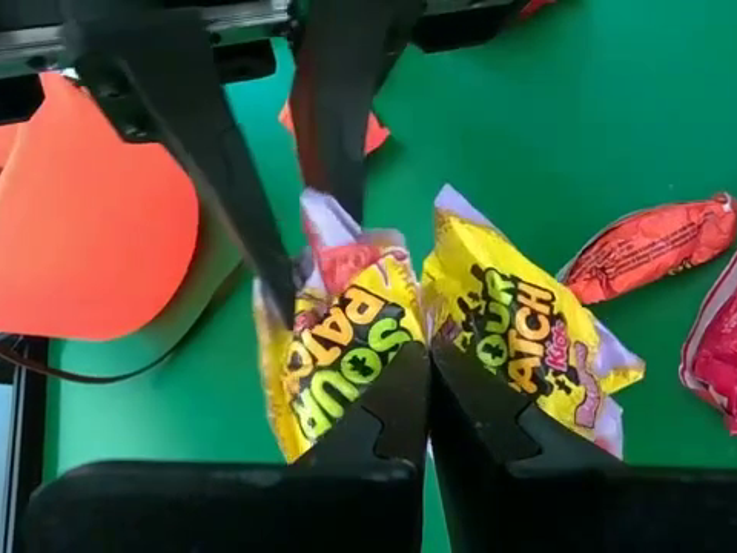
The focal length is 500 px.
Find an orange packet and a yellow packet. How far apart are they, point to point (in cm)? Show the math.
Orange packet: pixel (670, 237), depth: about 17.6 cm
Yellow packet: pixel (324, 360), depth: about 11.1 cm
Difference across the image: about 12.3 cm
Depth difference = 17.6 - 11.1 = 6.5 cm
Distance = sqrt(difference across the image^2 + depth difference^2) = sqrt(12.3^2 + 6.5^2) = 13.9 cm
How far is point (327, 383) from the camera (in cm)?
10.9
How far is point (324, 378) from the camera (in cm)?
11.0
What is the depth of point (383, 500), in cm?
3.4
